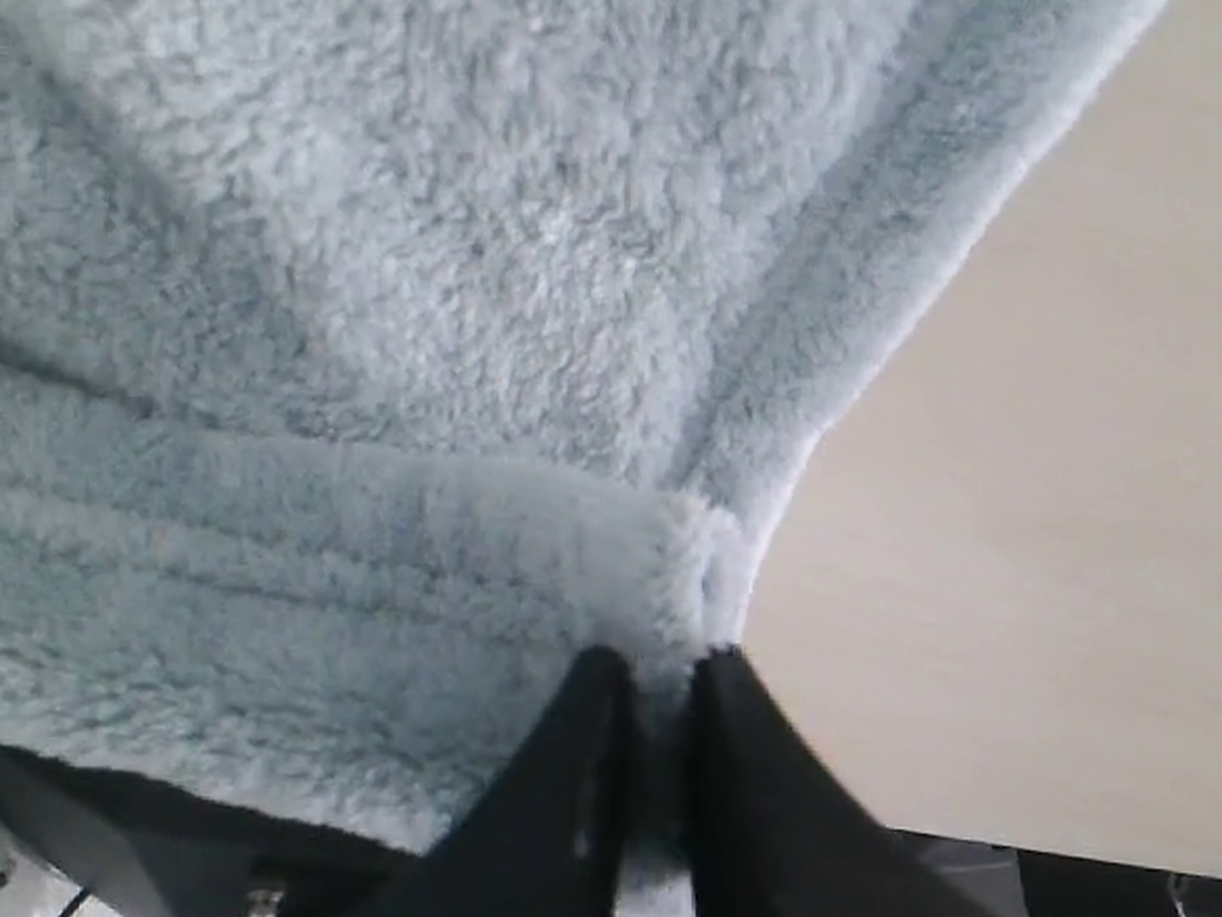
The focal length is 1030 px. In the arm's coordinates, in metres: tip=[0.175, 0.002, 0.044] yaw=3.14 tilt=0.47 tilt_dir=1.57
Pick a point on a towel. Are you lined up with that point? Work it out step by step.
Towel: at (443, 324)
Spot straight below the gripper: (659, 722)
Offset right in the picture ≈ -0.028 m
Offset up in the picture ≈ 0.022 m
Picture right, in the arm's axes = (cos(yaw), sin(yaw)) = (cos(3.14), sin(3.14)) = (-1.000, 0.002)
Picture up, in the arm's axes = (-sin(yaw), cos(yaw)) = (-0.002, -1.000)
Move = offset right · picture right + offset up · picture up = -0.028 · (-1.000, 0.002) + 0.022 · (-0.002, -1.000) = (0.028, -0.022) m
New position = tip + move = (0.175, 0.002) + (0.028, -0.022) = (0.203, -0.020) m
Distance to move = √(0.028² + (-0.022)²) = 0.036 m
Lined up (within 0.02 m)? 0.036 ≥ 0.02, so no
